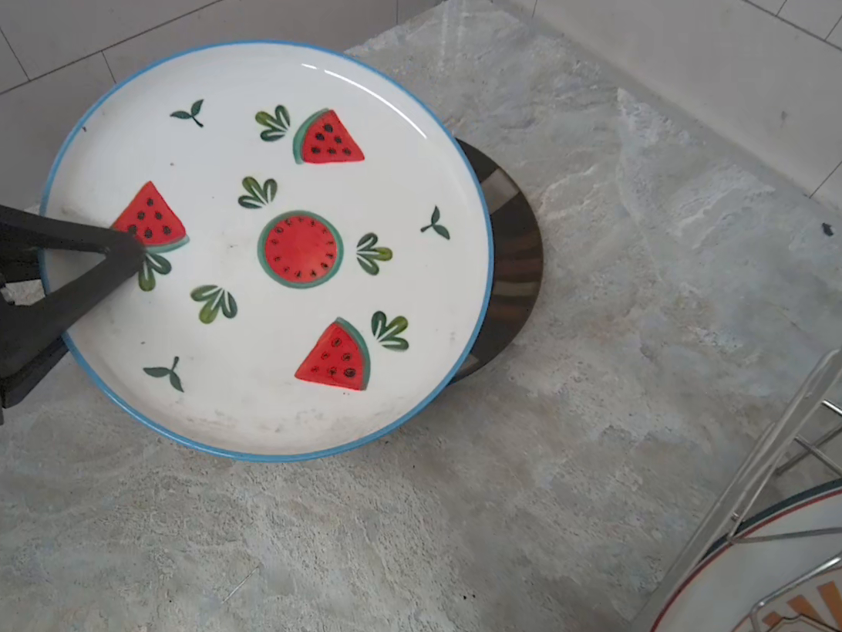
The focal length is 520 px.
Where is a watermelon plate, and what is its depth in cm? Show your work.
Pixel: (270, 253)
Edges: (235, 44), (311, 458)
Span in the image = √((311 - 235)² + (458 - 44)²) = 421 px
Real span ≈ 20.4 cm
Depth = focal length × real span / span in the image = 520 × 20.4 / 421 = 25.2 cm
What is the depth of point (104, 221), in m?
0.239
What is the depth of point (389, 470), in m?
0.301
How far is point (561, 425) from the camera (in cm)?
31.3
